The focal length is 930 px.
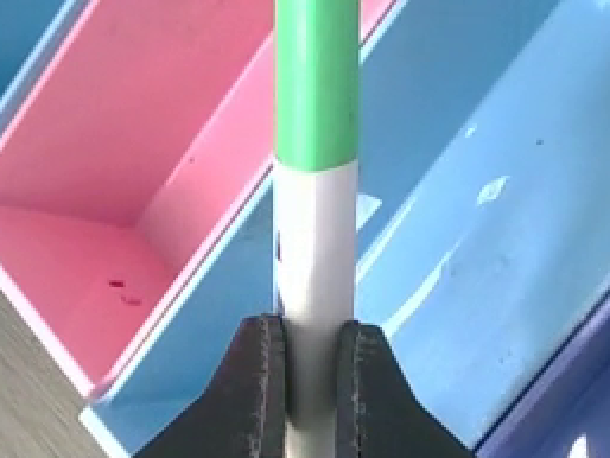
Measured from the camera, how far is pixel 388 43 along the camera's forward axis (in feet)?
0.666

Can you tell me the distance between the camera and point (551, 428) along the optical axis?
0.226m

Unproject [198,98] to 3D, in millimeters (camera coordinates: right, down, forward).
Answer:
(-33, -41, 292)

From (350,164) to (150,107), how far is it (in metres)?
0.155

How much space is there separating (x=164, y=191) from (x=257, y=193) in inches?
4.12

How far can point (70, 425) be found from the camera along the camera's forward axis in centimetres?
32.2

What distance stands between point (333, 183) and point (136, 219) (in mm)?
184

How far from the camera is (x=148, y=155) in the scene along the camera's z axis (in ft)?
0.962

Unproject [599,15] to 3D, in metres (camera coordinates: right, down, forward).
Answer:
(0.079, -0.057, 0.245)

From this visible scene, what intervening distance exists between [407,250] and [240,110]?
7.4 cm

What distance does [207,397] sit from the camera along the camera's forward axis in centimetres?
10.5

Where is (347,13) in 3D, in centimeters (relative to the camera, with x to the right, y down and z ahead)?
(0.6, -3.0, 13.0)

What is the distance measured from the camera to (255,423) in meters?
0.099

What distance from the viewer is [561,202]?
0.803 ft

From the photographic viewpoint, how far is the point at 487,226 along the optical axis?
0.831 feet

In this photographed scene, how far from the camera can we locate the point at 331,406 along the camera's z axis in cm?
14.5

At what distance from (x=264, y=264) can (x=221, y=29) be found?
83 mm
